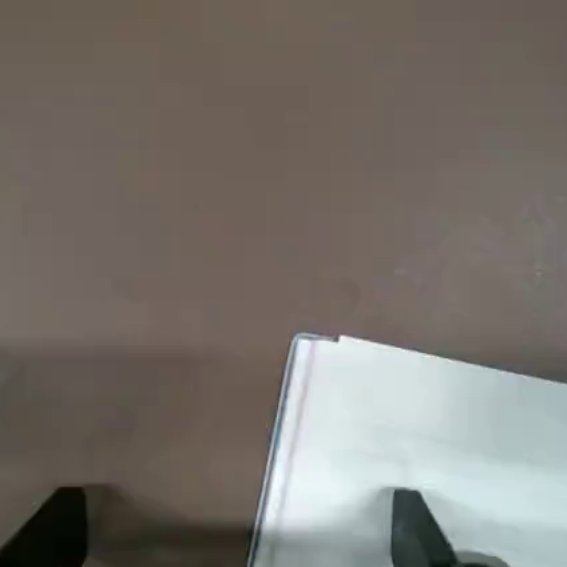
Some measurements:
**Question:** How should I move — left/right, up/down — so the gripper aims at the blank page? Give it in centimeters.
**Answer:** right: 8.7; up: 1.2

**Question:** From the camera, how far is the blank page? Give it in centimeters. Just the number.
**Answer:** 13.9

